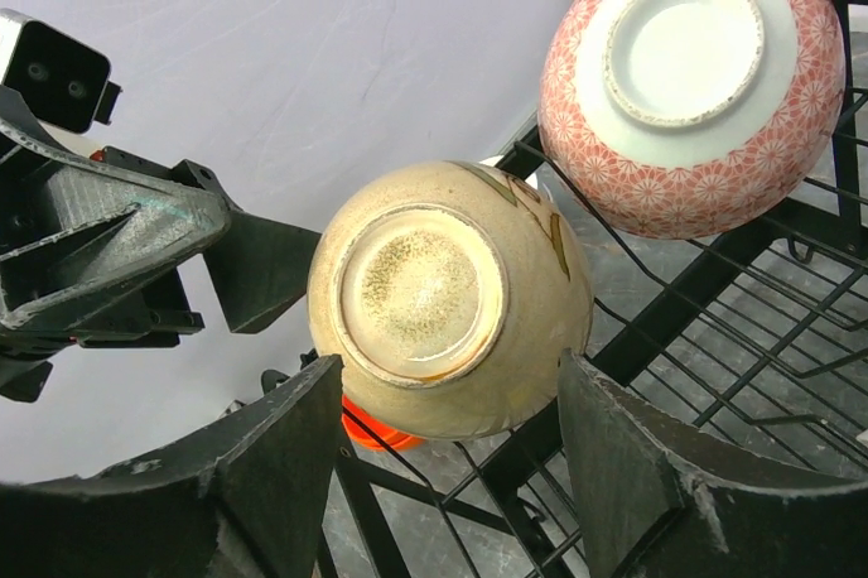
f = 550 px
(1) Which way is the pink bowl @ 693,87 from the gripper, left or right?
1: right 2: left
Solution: 1
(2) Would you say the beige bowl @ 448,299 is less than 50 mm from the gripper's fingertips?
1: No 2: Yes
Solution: 2
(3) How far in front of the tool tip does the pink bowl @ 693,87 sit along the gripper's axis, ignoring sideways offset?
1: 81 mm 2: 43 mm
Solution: 1
